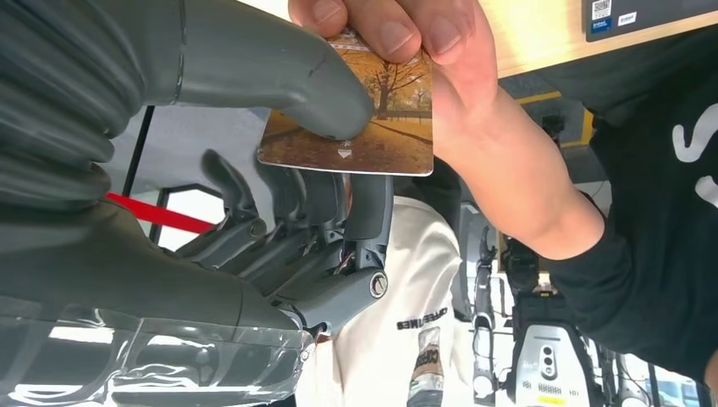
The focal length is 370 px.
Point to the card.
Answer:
[373, 127]

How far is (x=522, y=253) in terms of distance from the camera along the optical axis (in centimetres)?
151.3

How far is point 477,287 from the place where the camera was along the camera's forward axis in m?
1.512

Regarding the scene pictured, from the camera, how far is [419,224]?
2.622 ft
